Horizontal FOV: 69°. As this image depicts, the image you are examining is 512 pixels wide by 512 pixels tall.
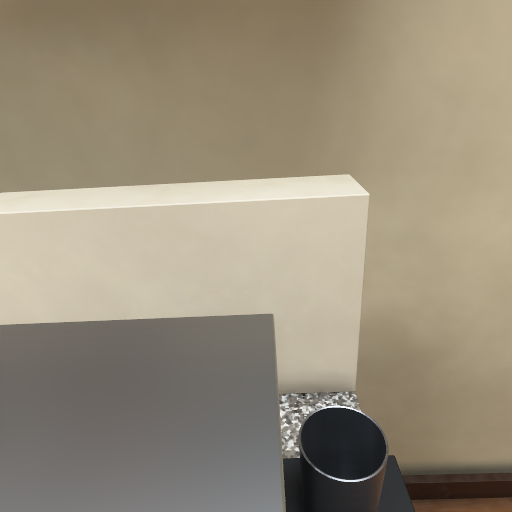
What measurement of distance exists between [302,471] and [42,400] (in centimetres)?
20.2

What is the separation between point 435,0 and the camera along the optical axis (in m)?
0.73

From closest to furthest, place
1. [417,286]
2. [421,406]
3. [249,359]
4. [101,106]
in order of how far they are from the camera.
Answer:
[249,359] → [101,106] → [417,286] → [421,406]

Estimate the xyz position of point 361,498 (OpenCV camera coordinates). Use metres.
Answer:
(0.078, 0.180, 0.275)

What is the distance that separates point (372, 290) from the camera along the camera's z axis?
39.59 inches

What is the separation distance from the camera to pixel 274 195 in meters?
0.41

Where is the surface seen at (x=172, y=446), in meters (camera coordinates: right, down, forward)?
(-0.044, 0.101, 0.196)

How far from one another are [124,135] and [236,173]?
268 millimetres

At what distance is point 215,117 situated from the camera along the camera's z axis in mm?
827

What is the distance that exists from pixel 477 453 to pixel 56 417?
1479mm

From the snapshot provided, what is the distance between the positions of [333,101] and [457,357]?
81.8cm

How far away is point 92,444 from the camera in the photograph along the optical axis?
0.655ft

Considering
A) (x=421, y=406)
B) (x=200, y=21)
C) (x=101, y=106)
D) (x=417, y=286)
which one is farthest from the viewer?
(x=421, y=406)

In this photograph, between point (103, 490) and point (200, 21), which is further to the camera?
point (200, 21)

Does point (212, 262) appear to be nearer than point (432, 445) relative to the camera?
Yes

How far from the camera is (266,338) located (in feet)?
0.90

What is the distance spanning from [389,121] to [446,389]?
83.4 cm

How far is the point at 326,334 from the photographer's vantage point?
473mm

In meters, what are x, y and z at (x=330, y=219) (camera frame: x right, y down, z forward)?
(0.082, -0.040, 0.409)

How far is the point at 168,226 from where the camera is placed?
41.5 centimetres

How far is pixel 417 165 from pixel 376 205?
0.418 ft

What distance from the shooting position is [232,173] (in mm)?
879

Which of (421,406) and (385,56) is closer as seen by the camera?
(385,56)
